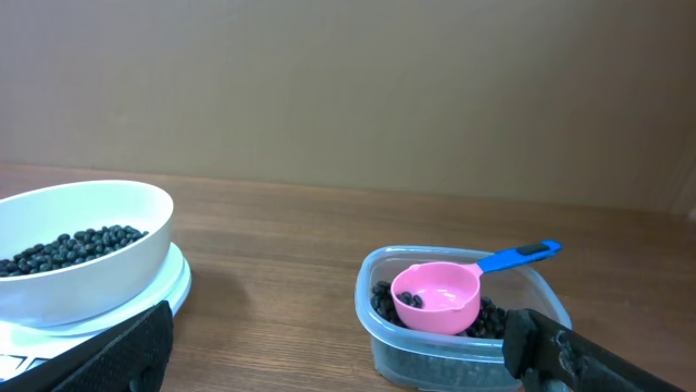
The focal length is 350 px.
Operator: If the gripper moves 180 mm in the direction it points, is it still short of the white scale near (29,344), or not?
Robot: no
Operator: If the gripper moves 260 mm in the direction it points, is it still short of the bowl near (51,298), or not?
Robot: no
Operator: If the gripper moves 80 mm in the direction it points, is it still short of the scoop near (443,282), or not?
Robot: yes
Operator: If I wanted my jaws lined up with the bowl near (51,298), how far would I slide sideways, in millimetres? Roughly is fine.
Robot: 210 mm to the left
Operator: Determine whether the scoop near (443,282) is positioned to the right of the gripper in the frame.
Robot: yes
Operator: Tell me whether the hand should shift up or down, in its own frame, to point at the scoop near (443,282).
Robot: down
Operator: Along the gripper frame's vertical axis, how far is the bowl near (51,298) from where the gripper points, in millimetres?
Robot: 100 mm down
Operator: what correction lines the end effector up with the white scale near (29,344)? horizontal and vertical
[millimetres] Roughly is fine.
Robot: 247 mm to the left, 149 mm down
